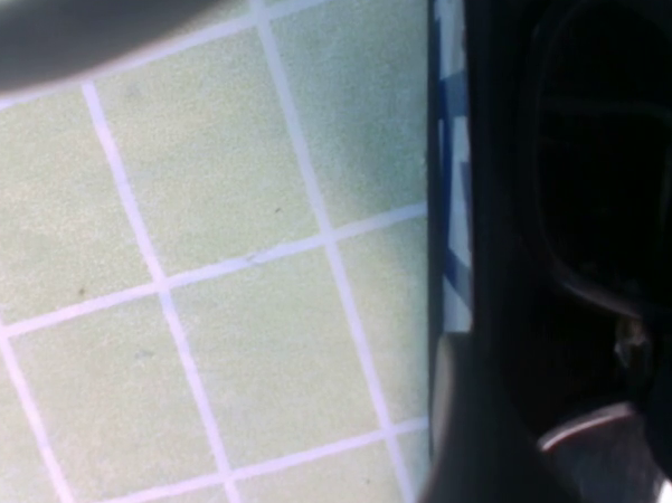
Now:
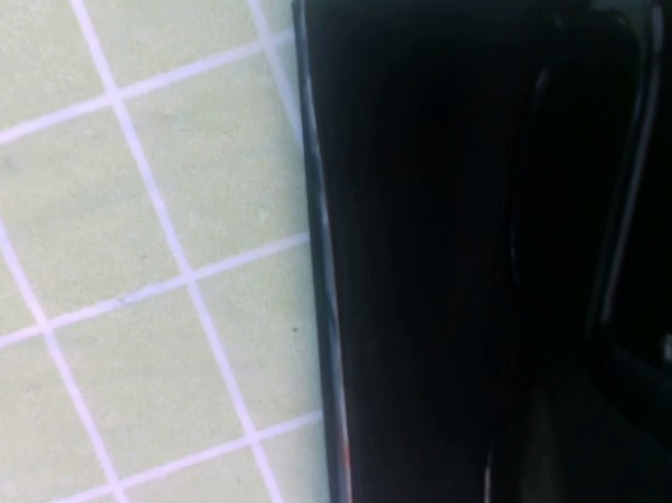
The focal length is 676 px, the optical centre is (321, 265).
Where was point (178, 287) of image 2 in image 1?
[315, 248]
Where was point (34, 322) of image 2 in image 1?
[149, 279]
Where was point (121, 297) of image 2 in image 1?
[249, 256]
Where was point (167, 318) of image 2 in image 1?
[299, 283]
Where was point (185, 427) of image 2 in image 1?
[310, 414]
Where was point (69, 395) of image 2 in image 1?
[183, 366]
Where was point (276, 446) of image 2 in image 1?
[415, 443]
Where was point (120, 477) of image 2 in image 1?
[232, 467]
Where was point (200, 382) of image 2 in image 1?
[332, 362]
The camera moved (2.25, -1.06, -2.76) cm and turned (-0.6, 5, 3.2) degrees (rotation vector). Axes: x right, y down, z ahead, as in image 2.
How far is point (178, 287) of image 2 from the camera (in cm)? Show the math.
Match in image 1: (315, 248)
Lens distortion: small
Without the rotation = (315, 248) rotated by (0.6, -5, -3.2) degrees = (255, 243)
Parallax in x = 255 - 178 = 77 px
Pixels from centre = 255 - 321 = -66 px
Depth = (focal length * move right - pixels from centre * move ahead) / parallax = (676 * 2.25 - (-66) * (-2.76)) / 77 = (1521 - 182.16) / 77 = 1338.84 / 77 = 17.4 cm
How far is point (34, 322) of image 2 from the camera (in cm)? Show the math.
Match in image 1: (149, 279)
Lens distortion: small
Without the rotation = (149, 279) rotated by (0.6, -5, -3.2) degrees = (86, 284)
Parallax in x = 86 - 34 = 52 px
Pixels from centre = 86 - 321 = -235 px
Depth = (focal length * move right - pixels from centre * move ahead) / parallax = (676 * 2.25 - (-235) * (-2.76)) / 52 = (1521 - 648.6) / 52 = 872.4 / 52 = 16.8 cm
